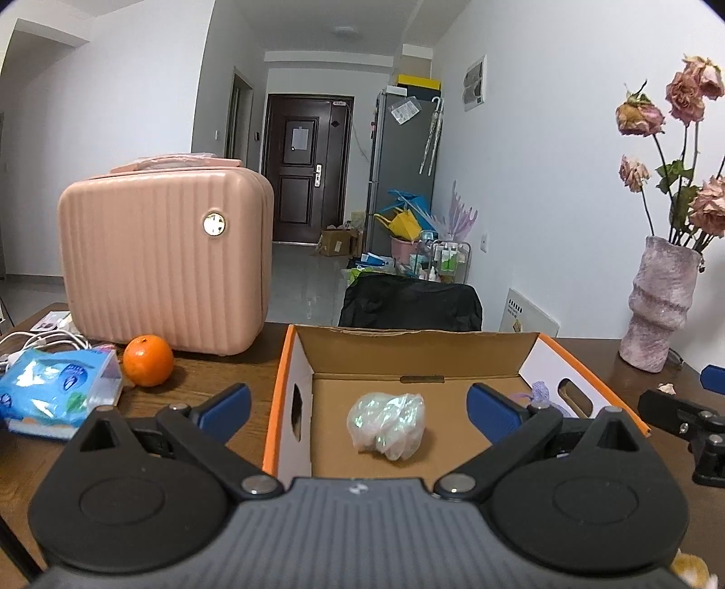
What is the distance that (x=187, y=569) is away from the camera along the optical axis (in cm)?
3.4

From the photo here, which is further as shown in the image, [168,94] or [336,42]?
[336,42]

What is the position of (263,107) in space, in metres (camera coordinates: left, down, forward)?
(1.318, -2.665, 3.926)

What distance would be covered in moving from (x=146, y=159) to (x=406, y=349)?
0.45m

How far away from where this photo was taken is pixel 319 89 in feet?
12.80

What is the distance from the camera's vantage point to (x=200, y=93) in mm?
2075

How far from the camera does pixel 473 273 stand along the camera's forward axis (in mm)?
1931

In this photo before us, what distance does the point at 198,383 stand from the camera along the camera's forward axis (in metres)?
0.36

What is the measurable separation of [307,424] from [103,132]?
3127 mm

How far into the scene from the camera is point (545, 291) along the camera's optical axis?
1.20 m

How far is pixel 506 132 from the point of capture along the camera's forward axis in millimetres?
1489

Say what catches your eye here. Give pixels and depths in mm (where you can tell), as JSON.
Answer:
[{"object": "pink ribbed case", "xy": [165, 258], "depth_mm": 351}, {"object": "open cardboard box", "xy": [422, 350], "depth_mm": 402}, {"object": "blue tissue pack", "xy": [54, 389]}, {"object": "pouch", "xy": [538, 392], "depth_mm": 333}]

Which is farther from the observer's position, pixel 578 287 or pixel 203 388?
pixel 578 287

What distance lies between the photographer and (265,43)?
3.17 meters

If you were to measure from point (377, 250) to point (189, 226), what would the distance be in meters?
2.74

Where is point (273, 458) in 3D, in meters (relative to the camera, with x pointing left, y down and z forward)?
(0.053, 0.097, 0.190)

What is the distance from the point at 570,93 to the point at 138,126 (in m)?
2.88

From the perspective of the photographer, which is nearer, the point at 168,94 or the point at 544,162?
the point at 544,162
